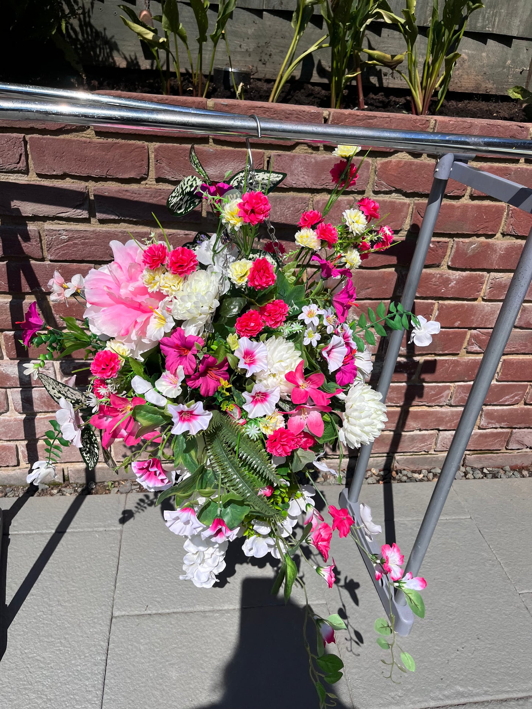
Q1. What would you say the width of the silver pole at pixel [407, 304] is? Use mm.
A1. 22 mm

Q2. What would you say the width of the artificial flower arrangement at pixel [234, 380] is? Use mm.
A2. 622 mm

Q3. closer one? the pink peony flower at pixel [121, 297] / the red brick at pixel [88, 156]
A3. The pink peony flower

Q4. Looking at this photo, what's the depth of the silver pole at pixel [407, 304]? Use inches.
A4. 48.0 in

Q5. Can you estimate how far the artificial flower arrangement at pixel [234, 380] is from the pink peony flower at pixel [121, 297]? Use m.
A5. 0.213 m

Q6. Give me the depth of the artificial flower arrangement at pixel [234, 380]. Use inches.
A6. 39.2 in

